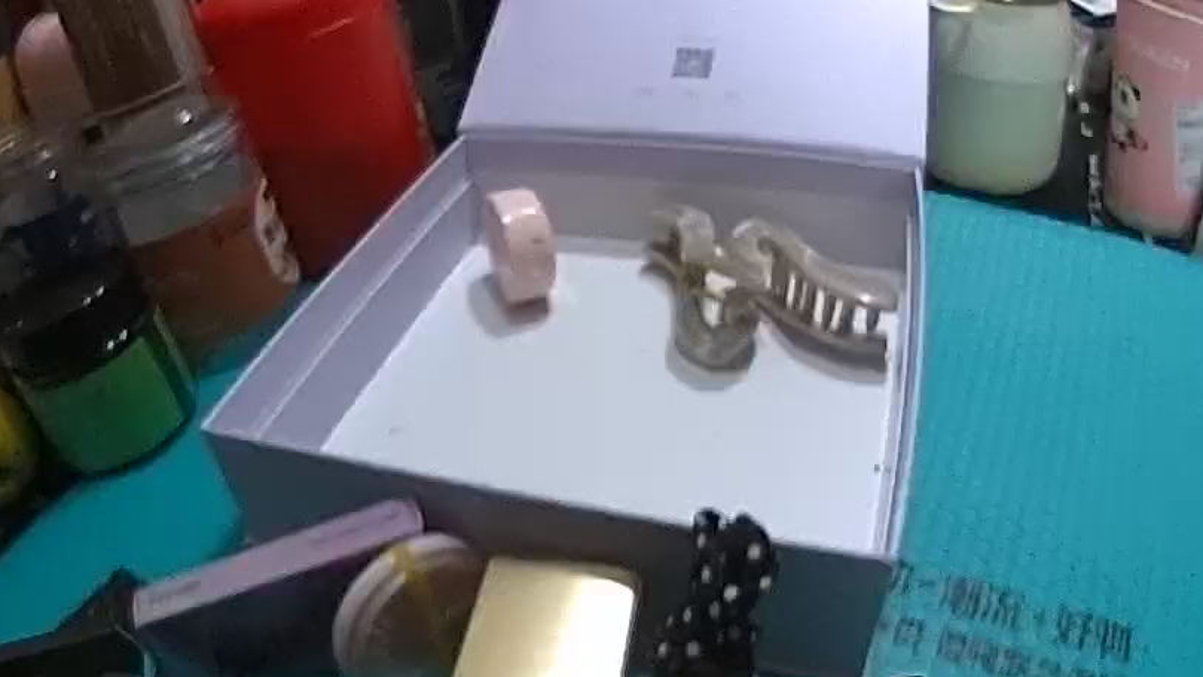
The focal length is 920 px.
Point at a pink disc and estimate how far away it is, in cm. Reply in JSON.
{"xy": [524, 244], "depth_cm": 38.6}
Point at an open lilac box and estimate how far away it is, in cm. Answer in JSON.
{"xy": [536, 505], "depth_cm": 25.5}
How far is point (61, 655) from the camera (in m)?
0.136
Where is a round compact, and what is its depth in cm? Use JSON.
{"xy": [409, 604], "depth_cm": 25.6}
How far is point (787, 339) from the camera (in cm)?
37.4
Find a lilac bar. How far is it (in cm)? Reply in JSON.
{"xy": [283, 575], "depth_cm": 25.5}
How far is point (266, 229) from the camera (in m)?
0.408
